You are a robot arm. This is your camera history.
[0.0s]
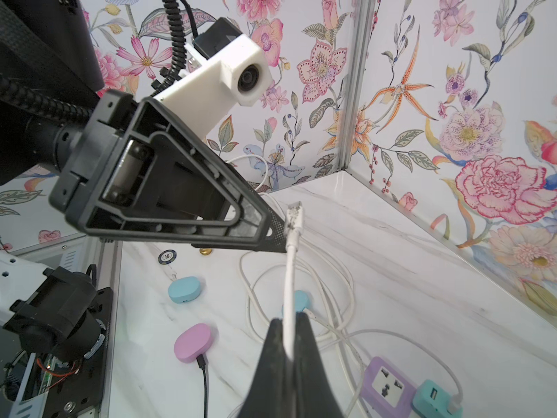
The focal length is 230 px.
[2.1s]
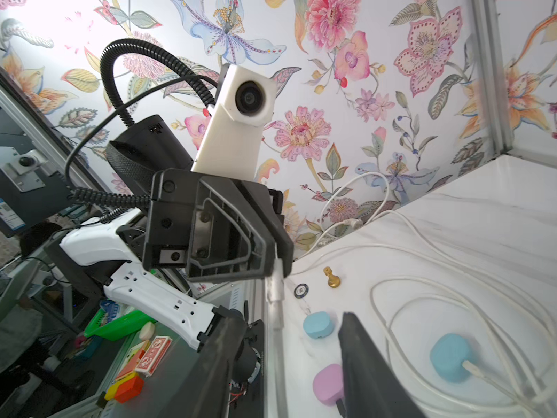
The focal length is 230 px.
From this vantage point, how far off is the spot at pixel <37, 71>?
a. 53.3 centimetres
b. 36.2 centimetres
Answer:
a
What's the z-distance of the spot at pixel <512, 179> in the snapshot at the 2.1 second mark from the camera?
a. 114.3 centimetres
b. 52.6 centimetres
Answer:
b
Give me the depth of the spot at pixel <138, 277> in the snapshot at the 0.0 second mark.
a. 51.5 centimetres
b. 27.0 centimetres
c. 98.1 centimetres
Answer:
a
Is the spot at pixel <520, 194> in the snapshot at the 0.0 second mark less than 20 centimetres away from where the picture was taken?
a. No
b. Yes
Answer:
a
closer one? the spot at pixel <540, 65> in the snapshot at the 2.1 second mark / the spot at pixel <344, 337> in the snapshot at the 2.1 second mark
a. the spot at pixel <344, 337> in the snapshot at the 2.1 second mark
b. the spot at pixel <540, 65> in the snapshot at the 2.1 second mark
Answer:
a
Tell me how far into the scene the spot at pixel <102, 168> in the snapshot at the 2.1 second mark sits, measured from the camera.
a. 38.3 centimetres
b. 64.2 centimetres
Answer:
b
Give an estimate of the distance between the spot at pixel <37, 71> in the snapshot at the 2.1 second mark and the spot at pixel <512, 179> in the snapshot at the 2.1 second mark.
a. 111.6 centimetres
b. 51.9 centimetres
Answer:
a
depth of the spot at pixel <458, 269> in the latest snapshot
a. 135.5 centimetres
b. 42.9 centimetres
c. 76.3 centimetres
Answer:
b
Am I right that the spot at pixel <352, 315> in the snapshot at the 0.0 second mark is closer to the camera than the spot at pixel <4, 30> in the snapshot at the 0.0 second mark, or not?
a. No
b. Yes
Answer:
a
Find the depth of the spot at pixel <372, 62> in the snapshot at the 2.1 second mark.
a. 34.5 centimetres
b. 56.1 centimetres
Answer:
b
